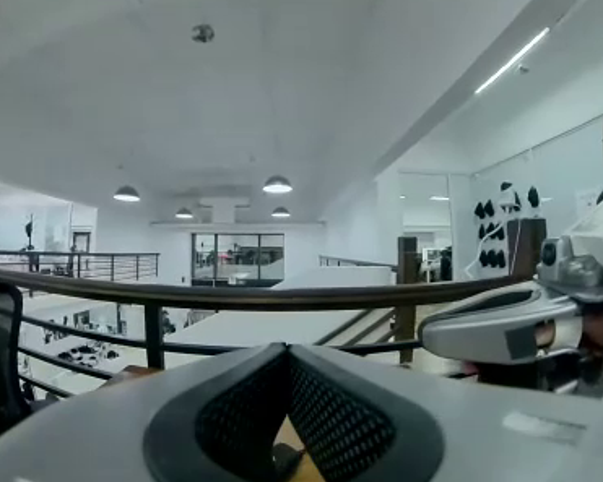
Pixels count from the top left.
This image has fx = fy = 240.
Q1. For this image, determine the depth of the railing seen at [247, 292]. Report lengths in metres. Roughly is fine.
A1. 0.8 m

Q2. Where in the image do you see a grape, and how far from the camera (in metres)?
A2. not in the image

